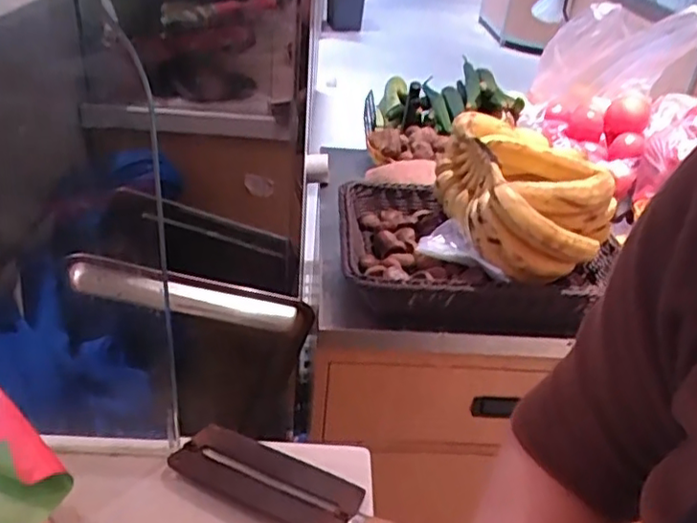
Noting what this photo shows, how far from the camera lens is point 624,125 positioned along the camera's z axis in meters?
1.161

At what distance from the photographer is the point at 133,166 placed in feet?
4.198

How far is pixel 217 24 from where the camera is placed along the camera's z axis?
60.01 inches

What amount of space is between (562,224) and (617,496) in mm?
512

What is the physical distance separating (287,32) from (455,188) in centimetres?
114.6

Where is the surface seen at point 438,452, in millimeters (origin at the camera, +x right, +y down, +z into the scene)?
(138, 291, 977)

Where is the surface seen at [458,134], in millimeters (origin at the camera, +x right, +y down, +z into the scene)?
(154, -178, 901)

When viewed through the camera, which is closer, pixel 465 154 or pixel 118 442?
pixel 118 442

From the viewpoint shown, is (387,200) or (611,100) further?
(611,100)

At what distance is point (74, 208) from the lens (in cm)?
105.6

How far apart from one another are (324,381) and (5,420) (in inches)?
21.18

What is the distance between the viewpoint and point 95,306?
3.051 ft

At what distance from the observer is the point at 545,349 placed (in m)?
0.848

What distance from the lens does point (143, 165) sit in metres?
1.281

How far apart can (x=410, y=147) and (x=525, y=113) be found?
9.77 inches

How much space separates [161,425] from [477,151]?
63.1 centimetres

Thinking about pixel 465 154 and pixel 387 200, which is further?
pixel 387 200

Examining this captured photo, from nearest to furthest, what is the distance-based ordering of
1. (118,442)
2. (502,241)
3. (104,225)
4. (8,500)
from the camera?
(8,500) < (118,442) < (502,241) < (104,225)

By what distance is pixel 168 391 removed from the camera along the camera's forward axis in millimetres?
1011

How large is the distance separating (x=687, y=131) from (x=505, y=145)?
344mm

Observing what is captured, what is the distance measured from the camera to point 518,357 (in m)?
0.860

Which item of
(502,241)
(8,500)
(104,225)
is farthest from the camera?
(104,225)

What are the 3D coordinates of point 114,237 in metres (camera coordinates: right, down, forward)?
(-0.412, -0.043, 1.130)
